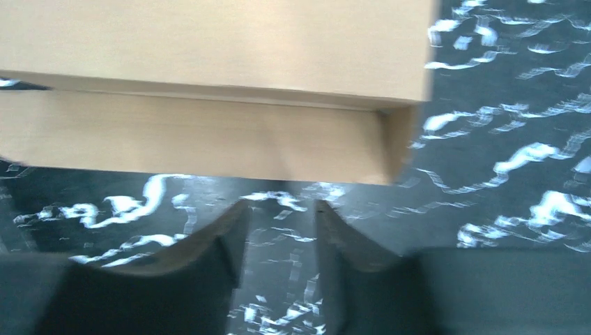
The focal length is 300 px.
Q: What is the distance between the camera and the spot at (534, 111), in mm? A rough figure will do.
A: 252 mm
Q: What depth would a depth sensor at the camera report for the spot at (500, 124), in mm? A rough figure will do.
A: 251 mm
Q: What's the z-distance of the spot at (189, 298) from the camera, in mm? A rough figure will do.
A: 62 mm
Q: Work out how far the spot at (500, 124) is from the spot at (194, 75). [mm] A rough figure will do.
A: 244 mm
Q: Could you tell me how far apart the spot at (352, 254) and the spot at (189, 298) really are, in mm? A rough figure will do.
A: 41 mm
Q: Tell me the distance between the camera and the spot at (352, 254). [mm] A rough figure will do.
A: 79 mm
Q: Range to the spot at (528, 24), in mm? A rough figure will do.
A: 243 mm
